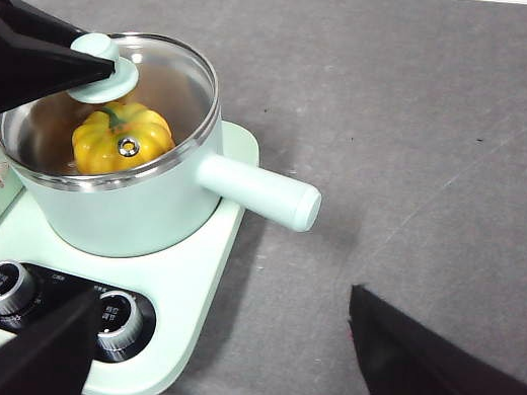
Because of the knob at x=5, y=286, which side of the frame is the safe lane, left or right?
Right

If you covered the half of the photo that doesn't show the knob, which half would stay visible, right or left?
Left

